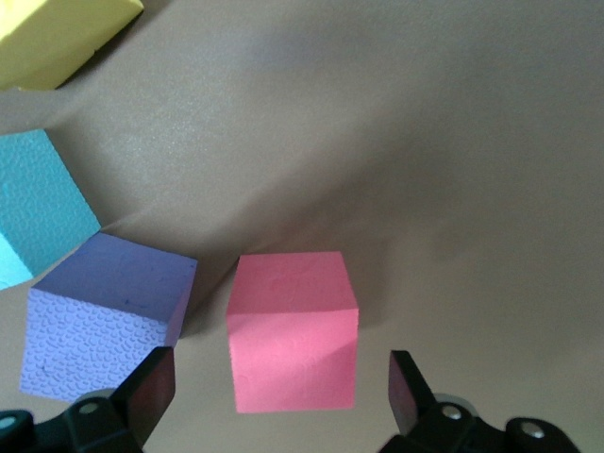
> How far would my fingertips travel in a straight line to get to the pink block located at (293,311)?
Estimated at 2.7 centimetres.
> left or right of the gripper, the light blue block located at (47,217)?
Hmm, left.
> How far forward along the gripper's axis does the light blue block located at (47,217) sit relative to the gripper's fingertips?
1.1 centimetres from the fingertips.
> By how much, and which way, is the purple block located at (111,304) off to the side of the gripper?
About 7.4 centimetres to the left.
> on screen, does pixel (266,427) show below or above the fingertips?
Pixel (266,427) appears below the fingertips in the image.
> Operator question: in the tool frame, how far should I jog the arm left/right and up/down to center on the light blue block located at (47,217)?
It's 11.0 centimetres to the left and 6.8 centimetres up.
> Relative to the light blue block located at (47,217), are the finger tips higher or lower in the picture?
The finger tips are lower in the picture.
